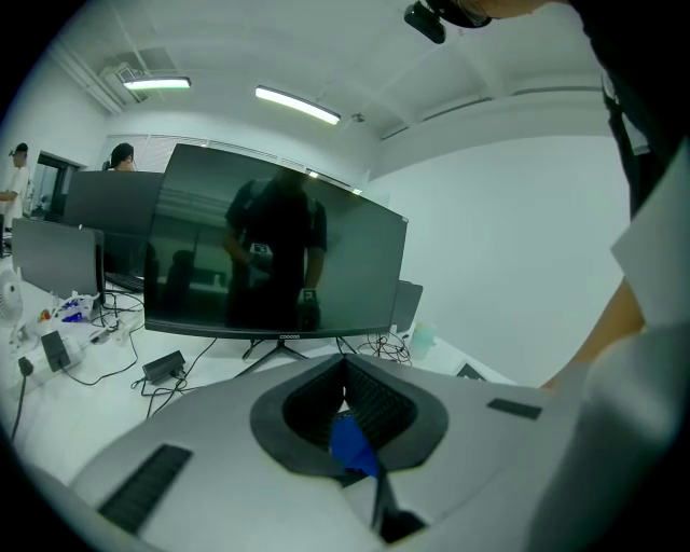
The distance between the camera and the surface at (461, 262) comes out to 1308 mm.
In camera coordinates, the surface at (303, 279) has a depth of 340 mm.
Looking through the camera, the surface at (251, 329) is about 296 mm away.
Relative to the camera, the surface at (454, 349) sits at a depth of 675 mm.
The vector from the surface at (461, 262) to the surface at (223, 196) has a length of 1687 mm.
Relative to the camera, the surface at (209, 281) sits at a depth of 248 mm.
The surface at (199, 237) appears at a camera distance of 231 mm.
The camera depth at the surface at (223, 196) is 242 mm.
